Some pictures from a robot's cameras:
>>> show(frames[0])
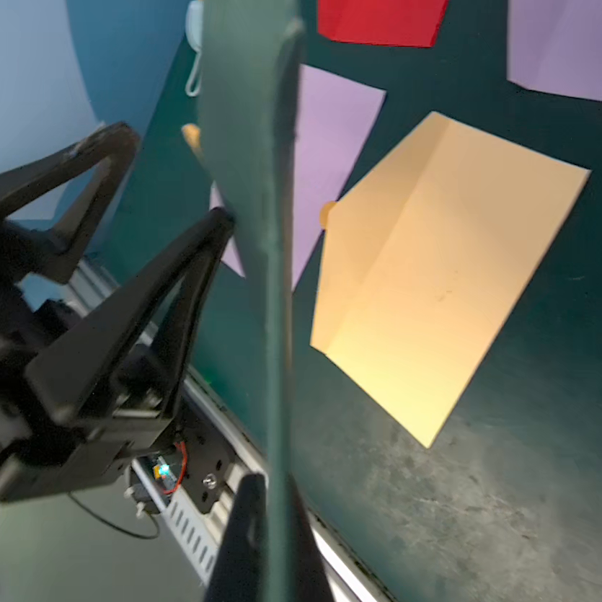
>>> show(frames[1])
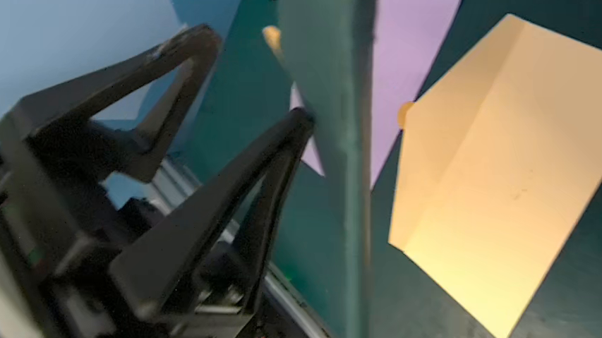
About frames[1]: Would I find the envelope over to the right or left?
right
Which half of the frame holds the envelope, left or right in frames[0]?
right
